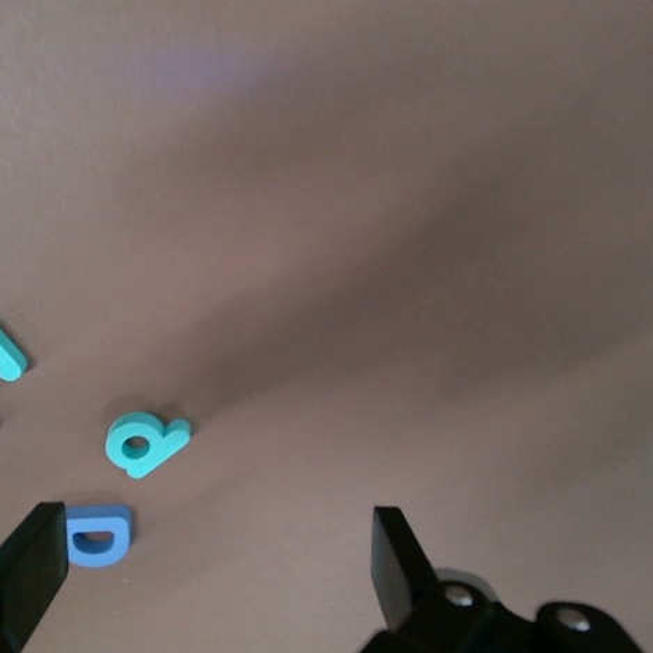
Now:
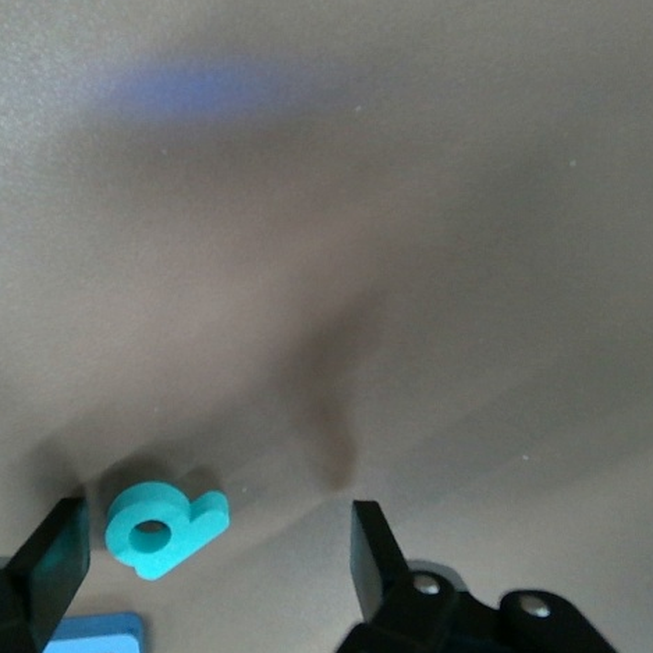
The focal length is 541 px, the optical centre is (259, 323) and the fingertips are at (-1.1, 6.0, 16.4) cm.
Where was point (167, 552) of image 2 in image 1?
[148, 458]
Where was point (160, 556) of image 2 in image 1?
[143, 461]
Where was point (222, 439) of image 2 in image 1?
[187, 383]
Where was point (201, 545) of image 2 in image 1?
[170, 454]
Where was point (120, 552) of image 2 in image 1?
[116, 458]
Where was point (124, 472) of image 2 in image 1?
[121, 403]
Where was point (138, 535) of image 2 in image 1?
[128, 446]
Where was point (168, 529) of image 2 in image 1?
[148, 443]
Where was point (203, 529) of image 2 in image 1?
[172, 443]
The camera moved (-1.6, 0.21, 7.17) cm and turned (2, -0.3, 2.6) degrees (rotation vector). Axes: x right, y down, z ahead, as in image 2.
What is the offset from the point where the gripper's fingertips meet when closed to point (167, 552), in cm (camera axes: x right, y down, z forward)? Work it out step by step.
Same point in image 1: (148, 458)
Lens distortion: small
Without the rotation = (148, 458) rotated by (-2, 0.3, -2.6) degrees = (157, 483)
Parallax in y = 483 - 552 = -69 px
Pixels from centre = 483 - 323 = 160 px
Depth = (focal length * move down - pixels from centre * move ahead) / parallax = (541 * 0.21 - 160 * 7.17) / (-69) = (113.61 - 1147.2) / (-69) = -1033.59 / (-69) = 15.0 cm
Right of the camera = (x - centre x) * depth / focal length = (167 - 259) * 15.0 / 541 = -2.6 cm
Down from the camera = (y - centre y) * depth / focal length = (552 - 323) * 15.0 / 541 = 6.3 cm
Offset = (right, down, depth) - fingertips = (-2.6, 6.3, 15.0) - (-1.1, 6.0, 16.4) = (-1.5, 0.3, -1.4) cm
Is that point where the fingertips would close? yes
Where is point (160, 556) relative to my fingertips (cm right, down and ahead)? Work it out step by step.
Same point in image 1: (143, 461)
Lens distortion: small
Without the rotation = (143, 461) rotated by (-2, 0.3, -2.6) degrees = (152, 486)
Parallax in y = 486 - 556 = -70 px
Pixels from centre = 486 - 323 = 163 px
Depth = (focal length * move down - pixels from centre * move ahead) / parallax = (541 * 0.21 - 163 * 7.17) / (-70) = (113.61 - 1168.71) / (-70) = -1055.1 / (-70) = 15.1 cm
Right of the camera = (x - centre x) * depth / focal length = (160 - 259) * 15.1 / 541 = -2.8 cm
Down from the camera = (y - centre y) * depth / focal length = (556 - 323) * 15.1 / 541 = 6.5 cm
Offset = (right, down, depth) - fingertips = (-2.8, 6.5, 15.1) - (-1.1, 6.0, 16.4) = (-1.7, 0.5, -1.3) cm
Is that point where the fingertips would close? yes
